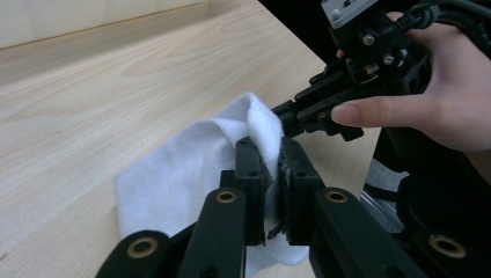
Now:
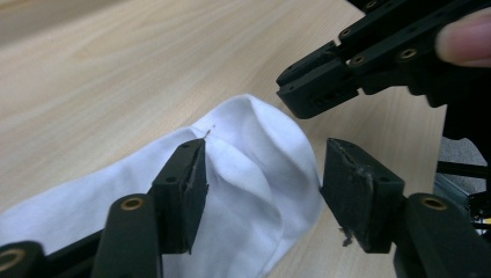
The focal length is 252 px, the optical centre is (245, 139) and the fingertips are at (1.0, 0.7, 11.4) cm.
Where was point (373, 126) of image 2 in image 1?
[325, 148]
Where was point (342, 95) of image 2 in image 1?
[294, 132]
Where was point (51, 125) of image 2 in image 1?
[109, 121]
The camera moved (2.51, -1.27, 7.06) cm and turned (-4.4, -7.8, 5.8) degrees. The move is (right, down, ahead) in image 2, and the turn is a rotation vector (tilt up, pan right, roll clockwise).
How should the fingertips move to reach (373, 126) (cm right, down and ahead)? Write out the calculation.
Same point in image 1: (325, 148)
Lens distortion: small
Without the rotation = (325, 148) rotated by (4.4, 7.8, -5.8) degrees = (364, 118)
Shift in x = 364 − 373 = -9 px, too small to triangulate
Depth by eye ≈ 21.5 cm
Right of the camera = (x − centre x) × depth / focal length = (373 − 245) × 21.5 / 252 = 10.9 cm
Down from the camera = (y − centre y) × depth / focal length = (126 − 139) × 21.5 / 252 = -1.1 cm
From the fingertips = (right, down, depth) − fingertips = (10.9, -1.1, 21.5) − (1.0, 0.7, 11.4) = (9.9, -1.8, 10.1) cm
Would the fingertips close on that exact spot? no
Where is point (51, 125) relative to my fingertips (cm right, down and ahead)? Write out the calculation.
Same point in image 1: (109, 121)
Lens distortion: small
Without the rotation = (109, 121) rotated by (4.4, 7.8, -5.8) degrees = (148, 115)
Shift in x = 148 − 51 = 97 px
Pixels from centre = 148 − 245 = -97 px
Depth = (focal length × move right − pixels from centre × move ahead) / shift = (252 × 2.51 − (-97) × 7.06) / 97 = (632.52 − (-684.82)) / 97 = 1317.34 / 97 = 13.6 cm
Right of the camera = (x − centre x) × depth / focal length = (51 − 245) × 13.6 / 252 = -10.5 cm
Down from the camera = (y − centre y) × depth / focal length = (125 − 139) × 13.6 / 252 = -0.8 cm
From the fingertips = (right, down, depth) − fingertips = (-10.5, -0.8, 13.6) − (1.0, 0.7, 11.4) = (-11.5, -1.5, 2.2) cm
Would the fingertips close on that exact spot? no
